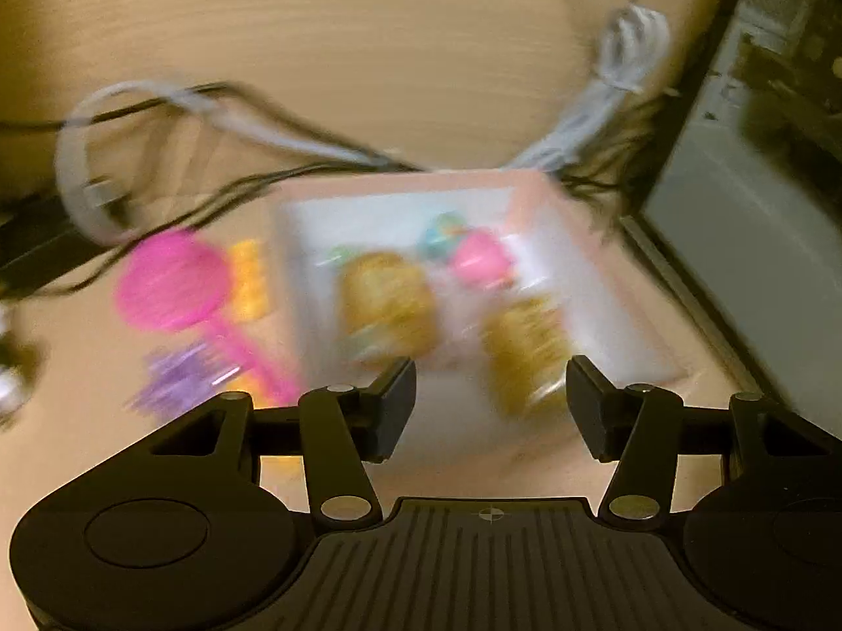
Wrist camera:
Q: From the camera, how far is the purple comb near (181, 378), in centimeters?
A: About 23.5 cm
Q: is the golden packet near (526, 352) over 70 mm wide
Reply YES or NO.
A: NO
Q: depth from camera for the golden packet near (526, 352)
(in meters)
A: About 0.272 m
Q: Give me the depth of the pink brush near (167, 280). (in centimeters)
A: About 25.1 cm
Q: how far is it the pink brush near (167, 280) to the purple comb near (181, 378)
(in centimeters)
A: About 6.0 cm
